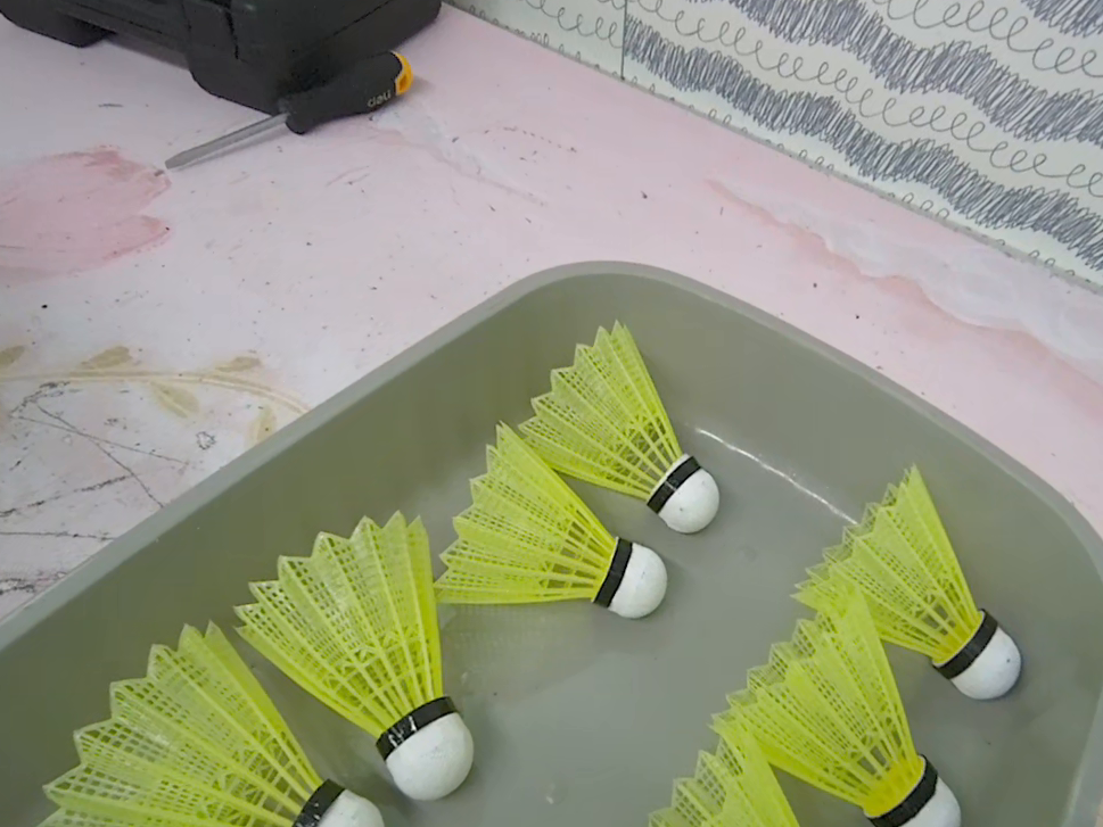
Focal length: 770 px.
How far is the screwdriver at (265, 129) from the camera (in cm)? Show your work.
Actual size ≈ 15.6 cm
Edges: (169, 170), (411, 68)
Size in pixels = √((411 − 169)² + (170 − 68)²) = 263 px
Distance from the camera = focal length × actual size ÷ size in pixels = 770 × 15.6 ÷ 263 = 45.7 cm
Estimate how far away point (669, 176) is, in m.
0.486
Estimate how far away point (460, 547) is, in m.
0.255
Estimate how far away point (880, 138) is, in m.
0.512
